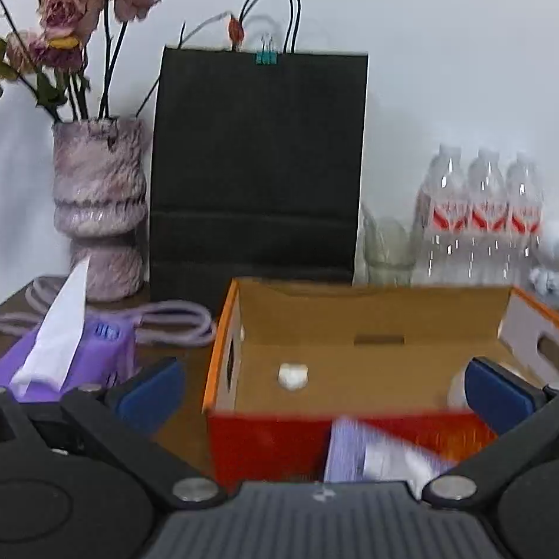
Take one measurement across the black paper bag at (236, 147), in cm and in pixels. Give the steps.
True span ≈ 24.9 cm
Edges: (153, 142), (362, 155)
Apparent span = √((362 − 153)² + (155 − 142)²) = 209 px
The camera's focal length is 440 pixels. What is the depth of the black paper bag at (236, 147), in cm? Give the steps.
Distance from the camera = focal length × true span ÷ apparent span = 440 × 24.9 ÷ 209 = 52.4 cm
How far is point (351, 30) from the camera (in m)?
0.571
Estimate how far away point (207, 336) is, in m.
0.469
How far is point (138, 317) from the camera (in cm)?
49.2
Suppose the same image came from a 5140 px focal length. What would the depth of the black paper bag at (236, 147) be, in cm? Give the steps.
Distance from the camera = focal length × true span ÷ apparent span = 5140 × 24.9 ÷ 209 = 612.4 cm
